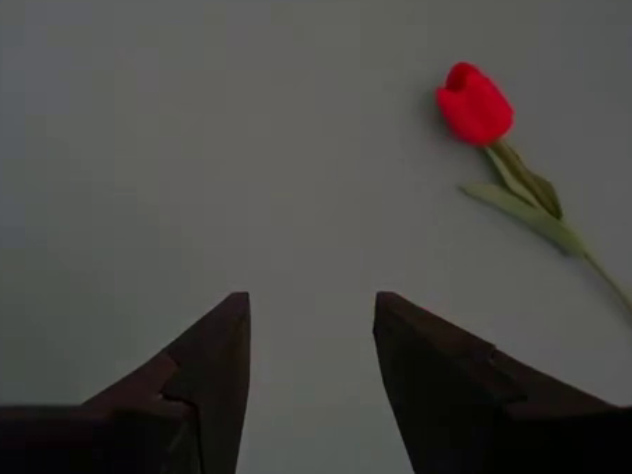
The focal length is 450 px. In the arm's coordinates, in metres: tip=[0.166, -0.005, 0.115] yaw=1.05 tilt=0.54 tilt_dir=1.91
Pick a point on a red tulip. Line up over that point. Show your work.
Red tulip: pixel (476, 110)
Spot straight below the gripper: (204, 286)
Gap right in the picture: about 0.145 m
Gap up in the picture: about 0.096 m
Picture right, in the arm's axes = (cos(yaw), sin(yaw)) = (cos(1.05), sin(1.05)) = (0.498, 0.867)
Picture up, in the arm's axes = (-sin(yaw), cos(yaw)) = (-0.867, 0.498)
Move = gap right * picture right + gap up * picture up = 0.145 * (0.498, 0.867) + 0.096 * (-0.867, 0.498) = (-0.011, 0.174) m
New position = tip + move = (0.166, -0.005) + (-0.011, 0.174) = (0.155, 0.169) m
Distance to move = sqrt((-0.011)^2 + 0.174^2) = 0.174 m
Lined up to begin with (within 0.02 m)? 0.174 >= 0.02, so no
